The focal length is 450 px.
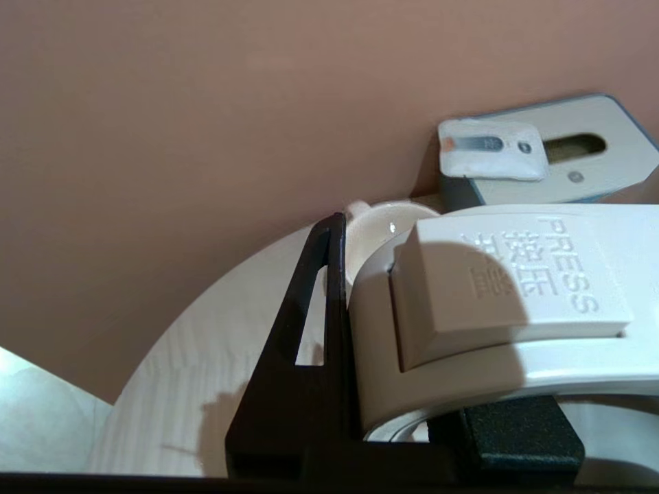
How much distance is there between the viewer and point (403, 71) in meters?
0.370

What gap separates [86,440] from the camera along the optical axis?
115.3 centimetres

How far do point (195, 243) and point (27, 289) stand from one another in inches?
7.10

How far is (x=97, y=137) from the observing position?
1.149 feet

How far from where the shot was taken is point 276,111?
37.2cm

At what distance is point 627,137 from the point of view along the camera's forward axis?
0.385 m

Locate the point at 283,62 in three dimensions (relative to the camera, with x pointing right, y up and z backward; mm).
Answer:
(-34, 139, -337)

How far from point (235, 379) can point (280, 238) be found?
0.168 metres

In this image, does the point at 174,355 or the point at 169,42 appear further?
the point at 174,355

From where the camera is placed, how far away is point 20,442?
3.810 ft

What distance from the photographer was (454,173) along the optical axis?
38.3cm

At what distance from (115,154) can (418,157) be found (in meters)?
0.279

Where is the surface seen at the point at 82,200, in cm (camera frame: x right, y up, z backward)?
(-21.4, 4.1, -39.4)

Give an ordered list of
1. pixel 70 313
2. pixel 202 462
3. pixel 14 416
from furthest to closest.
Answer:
1. pixel 14 416
2. pixel 70 313
3. pixel 202 462

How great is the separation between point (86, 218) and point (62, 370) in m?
0.342

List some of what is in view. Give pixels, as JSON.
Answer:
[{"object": "push tab marked PRESS", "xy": [506, 287]}]

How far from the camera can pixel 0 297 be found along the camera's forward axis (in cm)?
47.0

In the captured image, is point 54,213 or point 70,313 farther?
point 70,313
